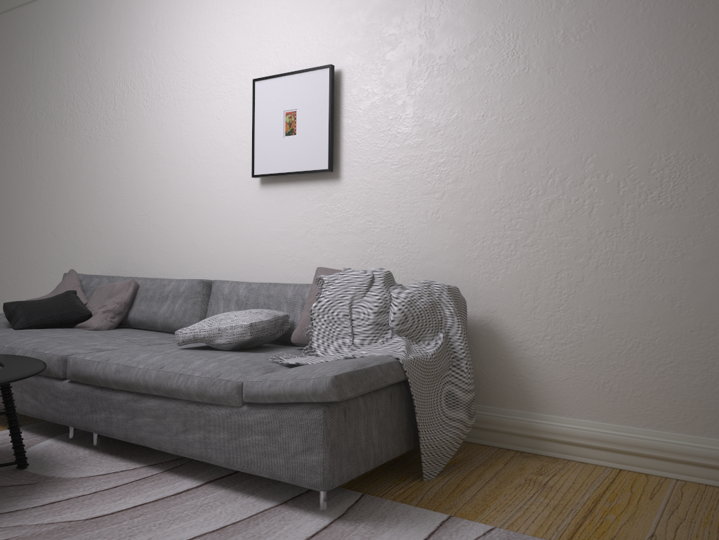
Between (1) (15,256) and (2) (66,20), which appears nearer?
(2) (66,20)

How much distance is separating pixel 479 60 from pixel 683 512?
6.86ft

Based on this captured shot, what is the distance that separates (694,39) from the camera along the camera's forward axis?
8.13 ft

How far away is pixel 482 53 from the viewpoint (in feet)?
9.69

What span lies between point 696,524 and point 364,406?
3.88 ft

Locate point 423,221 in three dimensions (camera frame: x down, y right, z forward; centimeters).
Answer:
(-25, 19, 313)

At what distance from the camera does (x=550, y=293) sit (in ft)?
9.16

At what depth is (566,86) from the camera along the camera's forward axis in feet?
9.01

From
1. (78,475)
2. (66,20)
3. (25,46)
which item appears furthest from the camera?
(25,46)

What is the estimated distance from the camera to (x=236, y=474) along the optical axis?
247cm

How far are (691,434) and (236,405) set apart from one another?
1792mm

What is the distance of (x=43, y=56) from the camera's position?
4.93 meters

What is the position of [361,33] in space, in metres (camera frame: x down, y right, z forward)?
(-1.26, -0.12, 3.32)

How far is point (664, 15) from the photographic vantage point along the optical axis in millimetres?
2534

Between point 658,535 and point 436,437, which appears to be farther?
point 436,437

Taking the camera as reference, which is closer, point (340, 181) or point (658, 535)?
point (658, 535)

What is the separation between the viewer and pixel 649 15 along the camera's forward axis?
2.56 meters

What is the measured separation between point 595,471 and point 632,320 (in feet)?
2.13

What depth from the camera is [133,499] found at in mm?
2204

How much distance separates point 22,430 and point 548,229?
2709 millimetres

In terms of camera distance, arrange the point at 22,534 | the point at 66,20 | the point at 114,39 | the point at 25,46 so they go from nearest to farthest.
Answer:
the point at 22,534 → the point at 114,39 → the point at 66,20 → the point at 25,46

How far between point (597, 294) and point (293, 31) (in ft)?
7.36

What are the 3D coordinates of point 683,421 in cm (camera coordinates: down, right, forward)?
(61, 121, 251)
